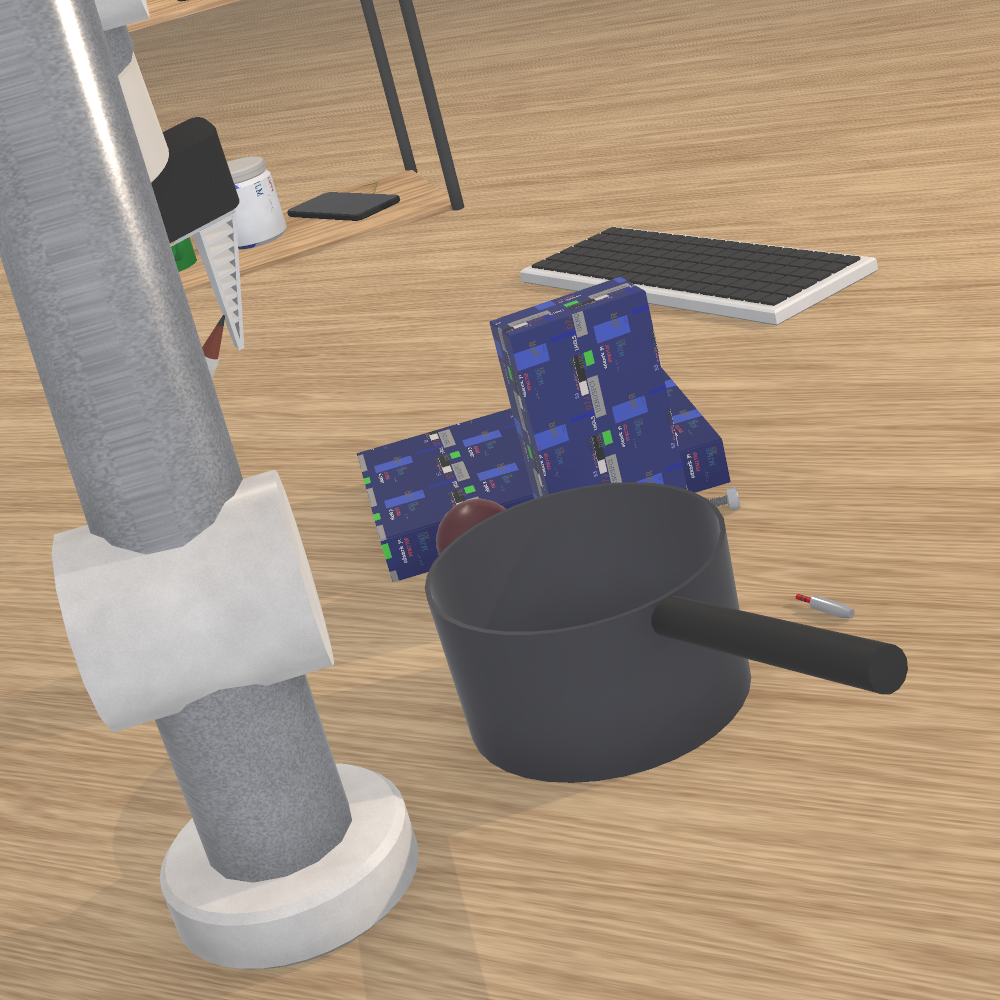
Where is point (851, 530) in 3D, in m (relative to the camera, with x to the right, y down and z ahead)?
(0.225, 0.020, 1.083)

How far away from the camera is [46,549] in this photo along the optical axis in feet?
4.519

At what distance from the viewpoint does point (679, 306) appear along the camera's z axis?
1.530 m

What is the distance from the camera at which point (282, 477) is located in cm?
139.6

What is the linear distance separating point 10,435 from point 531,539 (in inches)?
32.50

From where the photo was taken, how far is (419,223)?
2022 mm

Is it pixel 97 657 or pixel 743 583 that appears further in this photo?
pixel 743 583

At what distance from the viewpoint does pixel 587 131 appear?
224.1 cm

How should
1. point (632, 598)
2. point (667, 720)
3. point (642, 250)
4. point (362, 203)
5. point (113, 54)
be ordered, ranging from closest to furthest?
point (667, 720) < point (113, 54) < point (632, 598) < point (642, 250) < point (362, 203)

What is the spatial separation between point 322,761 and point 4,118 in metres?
0.336

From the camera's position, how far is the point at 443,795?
36.35 inches

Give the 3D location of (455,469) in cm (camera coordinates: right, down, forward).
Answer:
(-3.3, -2.2, 123.8)

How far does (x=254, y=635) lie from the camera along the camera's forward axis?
765 mm

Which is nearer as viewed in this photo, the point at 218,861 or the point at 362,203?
the point at 218,861

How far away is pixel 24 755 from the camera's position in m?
1.076

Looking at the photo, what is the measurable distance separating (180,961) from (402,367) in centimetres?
80.9

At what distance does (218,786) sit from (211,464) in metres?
0.157

